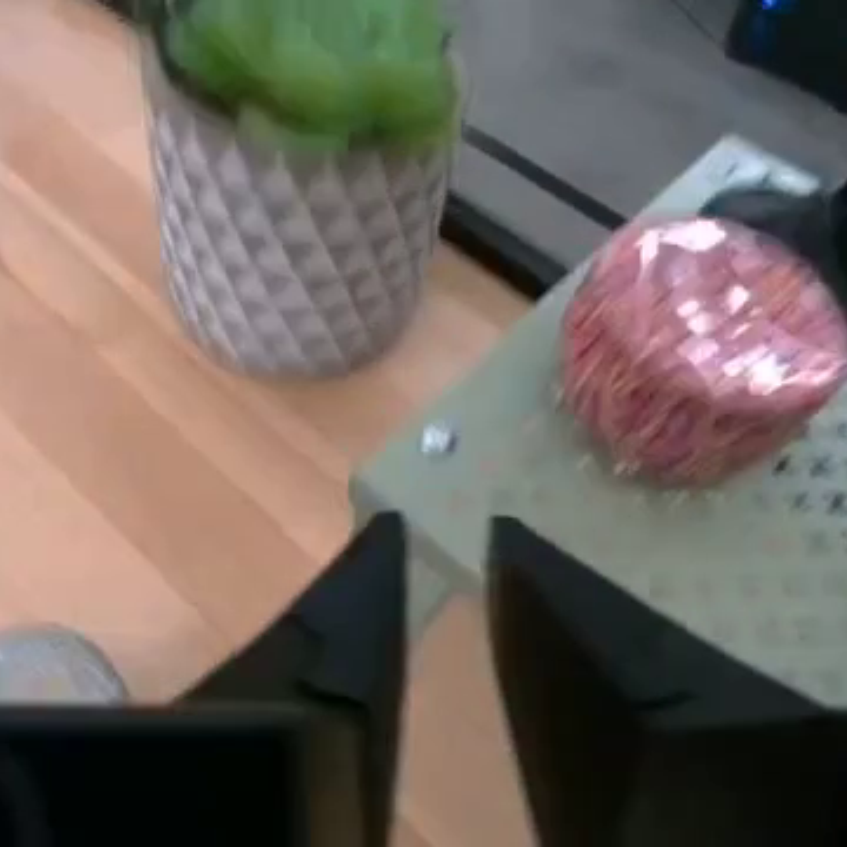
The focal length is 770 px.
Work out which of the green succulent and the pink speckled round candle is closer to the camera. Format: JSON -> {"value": "pink speckled round candle"}
